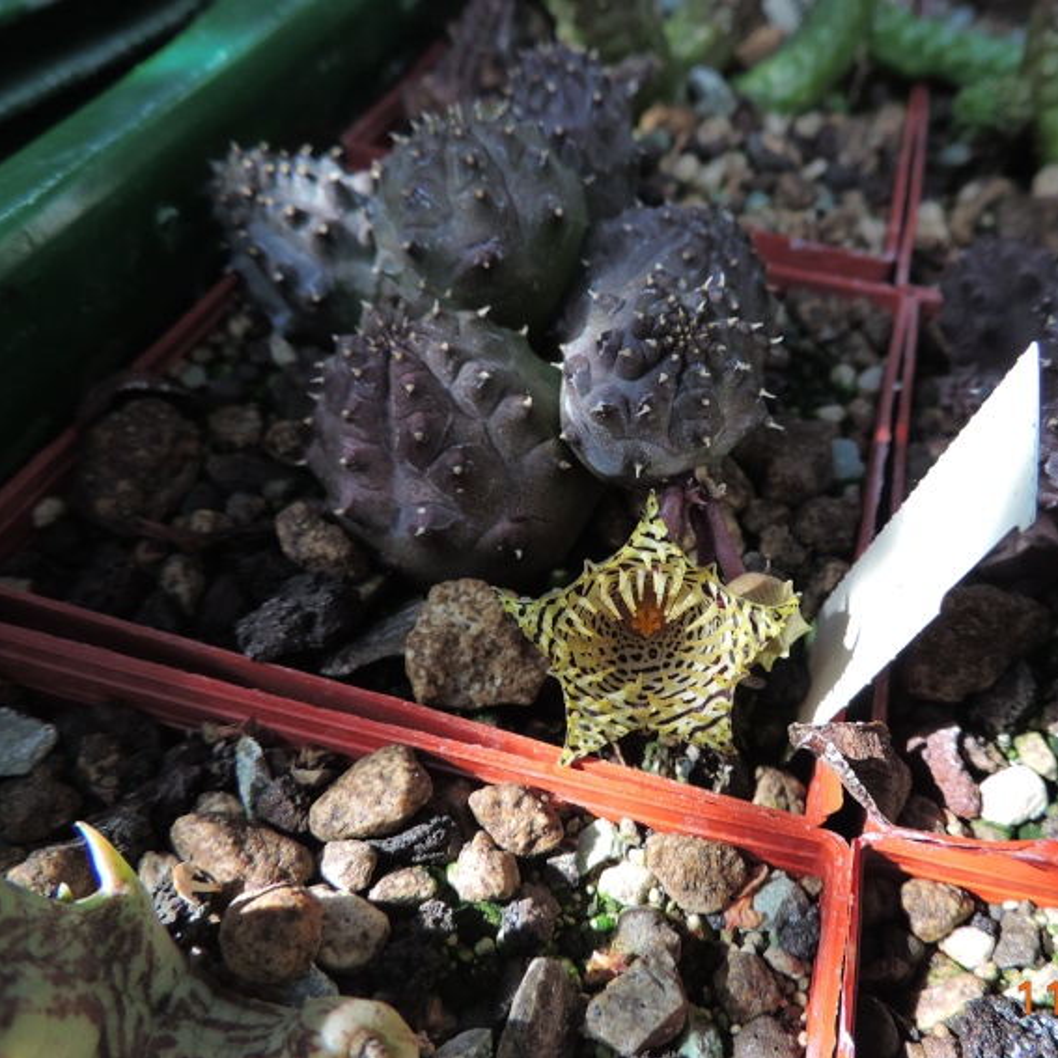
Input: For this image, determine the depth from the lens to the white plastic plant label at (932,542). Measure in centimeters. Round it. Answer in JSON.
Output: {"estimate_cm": 12}
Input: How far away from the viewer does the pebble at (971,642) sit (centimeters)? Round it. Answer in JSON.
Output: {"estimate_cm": 14}
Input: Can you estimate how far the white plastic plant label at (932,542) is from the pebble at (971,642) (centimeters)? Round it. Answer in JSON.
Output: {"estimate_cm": 3}
